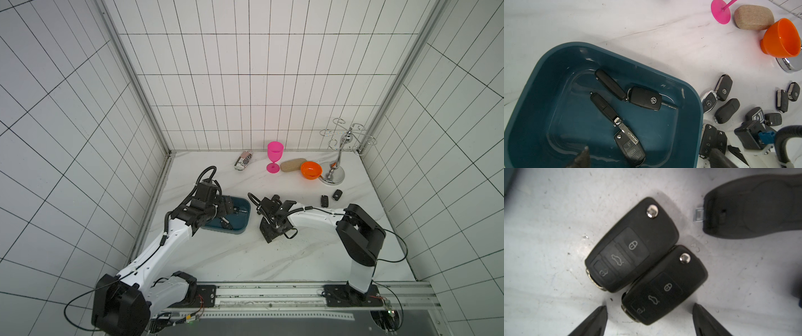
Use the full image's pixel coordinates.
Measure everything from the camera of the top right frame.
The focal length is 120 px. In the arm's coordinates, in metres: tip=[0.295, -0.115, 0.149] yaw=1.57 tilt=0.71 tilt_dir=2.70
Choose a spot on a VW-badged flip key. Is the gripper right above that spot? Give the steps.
VW-badged flip key: pixel (645, 99)
Spot straight below the gripper: (623, 130)
Offset right in the picture ≈ 0.038 m
Offset up in the picture ≈ 0.050 m
Picture right, in the arm's axes = (cos(yaw), sin(yaw)) = (cos(1.57), sin(1.57)) = (0.001, 1.000)
Picture up, in the arm's axes = (-sin(yaw), cos(yaw)) = (-1.000, 0.001)
Move = offset right · picture right + offset up · picture up = 0.038 · (0.001, 1.000) + 0.050 · (-1.000, 0.001) = (-0.050, 0.038) m
New position = tip + move = (0.295, -0.115) + (-0.050, 0.038) = (0.245, -0.077) m
Distance to move = √((-0.050)² + 0.038²) = 0.063 m
Lined up (within 0.02 m)? 0.063 ≥ 0.02, so no
